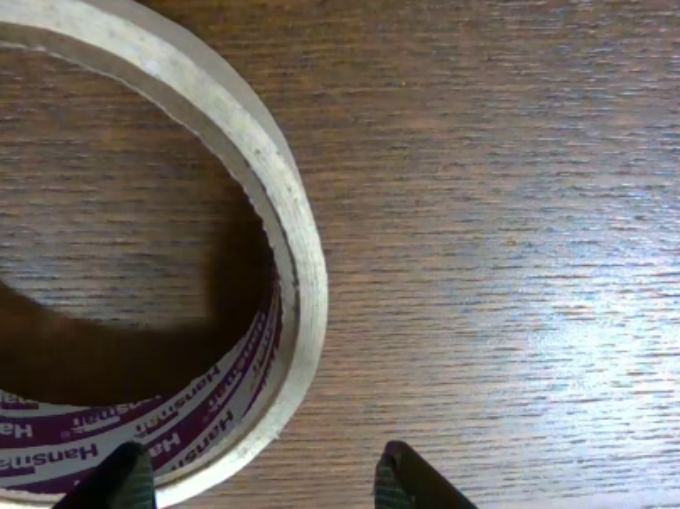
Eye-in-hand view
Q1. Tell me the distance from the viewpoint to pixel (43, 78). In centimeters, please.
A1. About 8.8cm

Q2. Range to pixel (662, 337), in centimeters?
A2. About 13.2cm

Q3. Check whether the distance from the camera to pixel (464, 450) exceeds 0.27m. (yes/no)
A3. No

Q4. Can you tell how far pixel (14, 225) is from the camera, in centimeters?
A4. About 9.8cm

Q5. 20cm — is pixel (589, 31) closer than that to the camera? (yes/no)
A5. Yes

